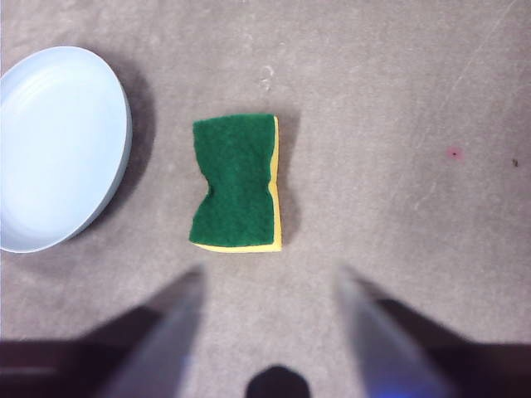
Does the plate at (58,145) appear on the left or right relative to the tool tip?
left
How far off are the gripper fingertips from the sponge (millimetres)?
145
Give the depth of the plate relative to the camera. Measure in millimetres.
373
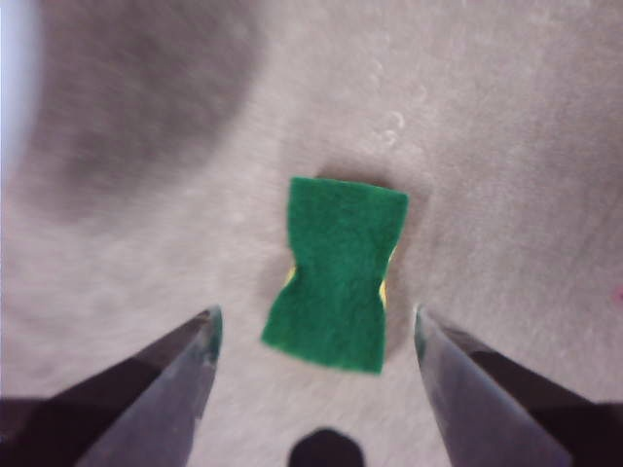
Does the sponge appear on the left or right relative to the tool tip?
right
Give the depth of the sponge relative to the camera. Measure in millimetres.
236
